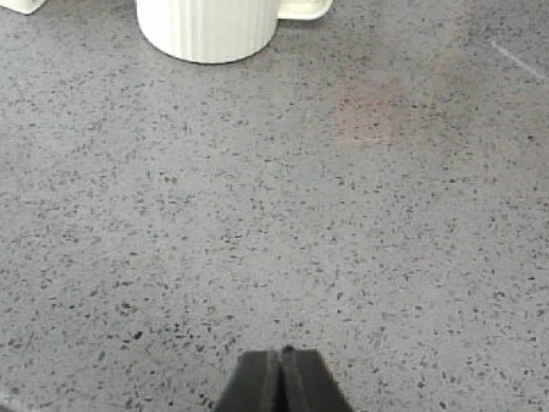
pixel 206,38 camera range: 363 millimeters
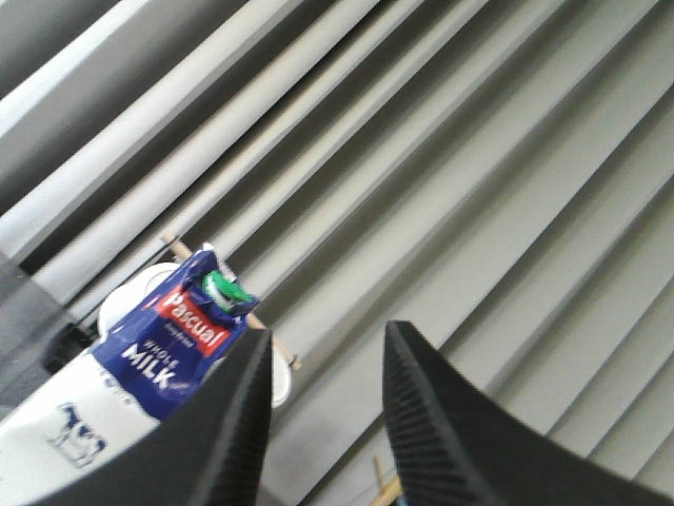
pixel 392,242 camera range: 870 millimeters
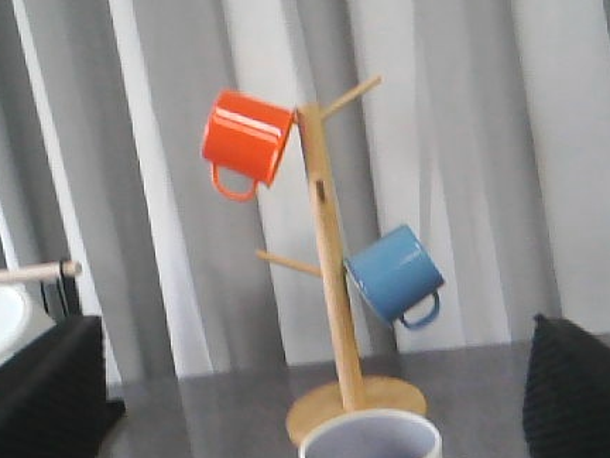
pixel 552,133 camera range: 745 millimeters
